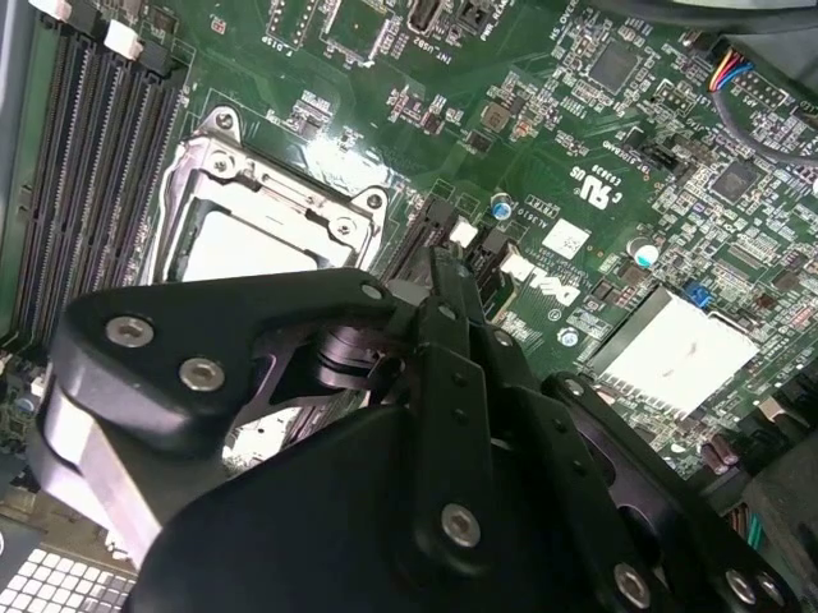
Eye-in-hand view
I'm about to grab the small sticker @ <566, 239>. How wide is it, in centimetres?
1.3 cm
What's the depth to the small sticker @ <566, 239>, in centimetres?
18.2 cm
